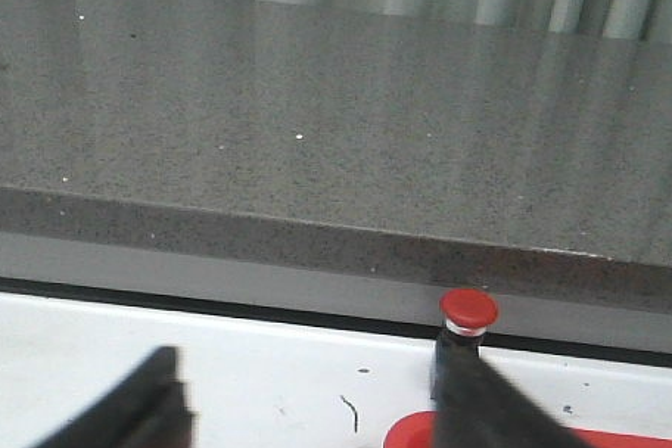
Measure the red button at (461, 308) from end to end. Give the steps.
Actual size: about 3.8 cm
Edges: (441, 308), (497, 308)
Size in pixels = 497 - 441 = 56 px
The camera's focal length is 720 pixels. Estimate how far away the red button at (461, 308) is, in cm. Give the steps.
Distance = focal length * actual size / size in pixels = 720 * 3.8 / 56 = 48.9 cm
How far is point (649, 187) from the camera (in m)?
0.634
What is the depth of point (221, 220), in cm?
53.8
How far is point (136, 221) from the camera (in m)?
0.546
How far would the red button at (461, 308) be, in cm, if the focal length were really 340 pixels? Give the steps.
Distance = focal length * actual size / size in pixels = 340 * 3.8 / 56 = 23.1 cm
